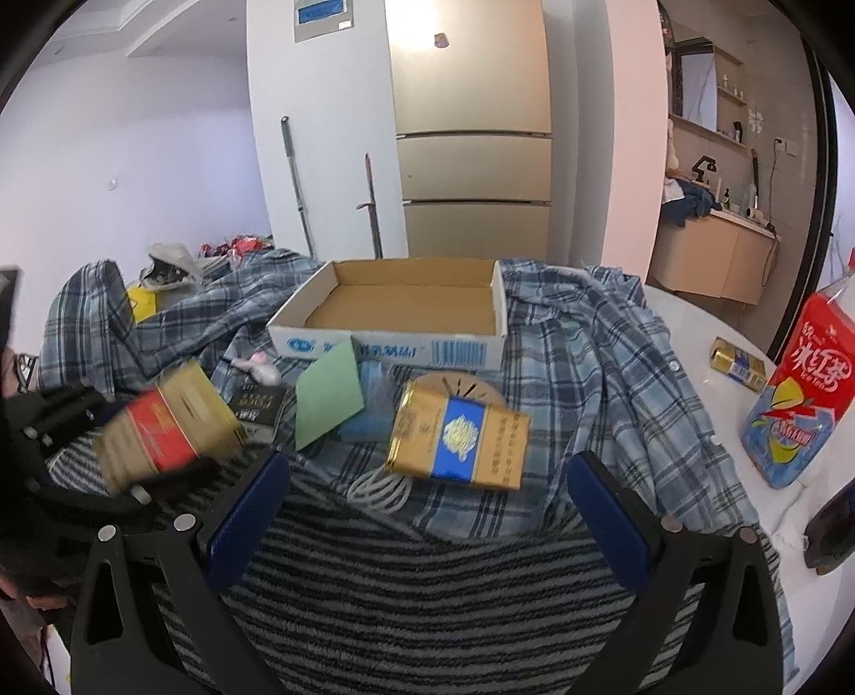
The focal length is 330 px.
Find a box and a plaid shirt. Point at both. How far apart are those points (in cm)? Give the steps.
Box: at (447, 438), depth ≈ 19.6 cm
Plaid shirt: at (592, 365), depth ≈ 28.5 cm
Offset in the image plane ≈ 15.1 cm
Depth offset = 28.5 - 19.6 = 8.9 cm
Distance = √(offset in the image plane² + depth offset²) = √(15.1² + 8.9²) = 17.5 cm
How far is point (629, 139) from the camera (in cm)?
83.4
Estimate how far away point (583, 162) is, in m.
1.203
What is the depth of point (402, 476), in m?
0.198
